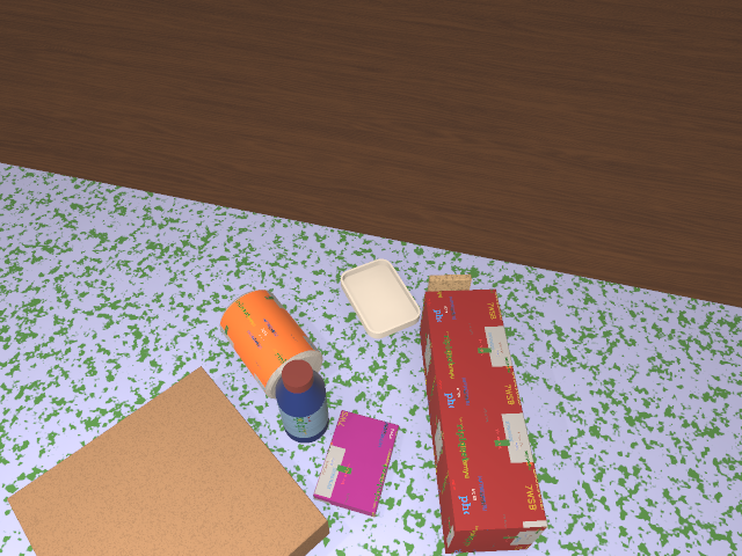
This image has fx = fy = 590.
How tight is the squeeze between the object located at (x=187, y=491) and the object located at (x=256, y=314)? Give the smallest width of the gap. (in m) 0.035 m
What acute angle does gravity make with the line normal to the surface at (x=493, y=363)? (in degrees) 0 degrees
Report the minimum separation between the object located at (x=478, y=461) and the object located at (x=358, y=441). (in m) 0.036 m
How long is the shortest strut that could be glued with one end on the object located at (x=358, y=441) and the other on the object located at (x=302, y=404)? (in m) 0.011 m
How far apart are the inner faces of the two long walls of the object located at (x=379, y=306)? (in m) 0.067 m
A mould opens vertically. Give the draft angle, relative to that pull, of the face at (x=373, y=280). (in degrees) 90 degrees
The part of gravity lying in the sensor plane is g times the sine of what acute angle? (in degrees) 37 degrees
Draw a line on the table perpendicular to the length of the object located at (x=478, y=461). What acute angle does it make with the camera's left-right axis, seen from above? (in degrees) 3 degrees
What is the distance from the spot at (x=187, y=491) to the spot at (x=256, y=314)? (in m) 0.193 m
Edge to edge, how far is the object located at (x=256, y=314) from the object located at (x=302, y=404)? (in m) 0.008 m
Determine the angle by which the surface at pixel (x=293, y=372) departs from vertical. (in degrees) 90 degrees
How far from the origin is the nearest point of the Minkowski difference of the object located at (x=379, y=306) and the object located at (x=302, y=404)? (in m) 0.106 m
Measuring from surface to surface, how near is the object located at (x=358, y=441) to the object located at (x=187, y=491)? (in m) 0.009 m
